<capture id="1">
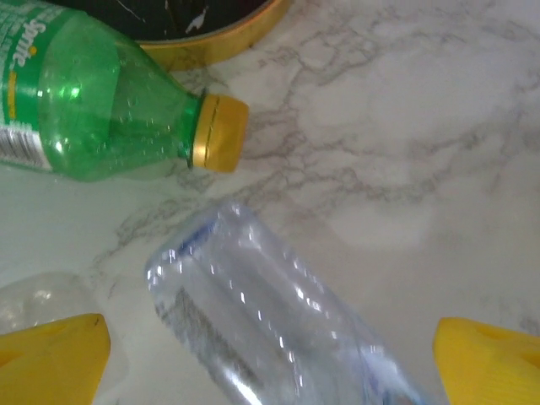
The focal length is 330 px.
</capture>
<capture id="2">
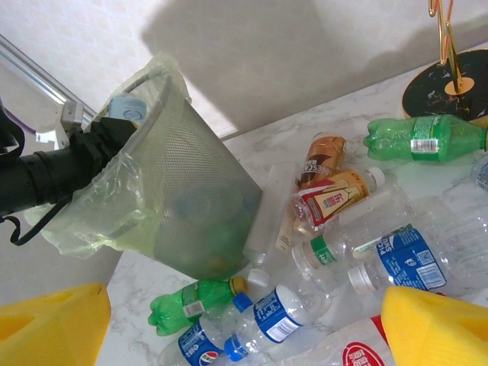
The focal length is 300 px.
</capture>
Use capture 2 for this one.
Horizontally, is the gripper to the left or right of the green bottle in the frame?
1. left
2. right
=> 1
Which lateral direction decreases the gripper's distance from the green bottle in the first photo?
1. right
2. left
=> 2
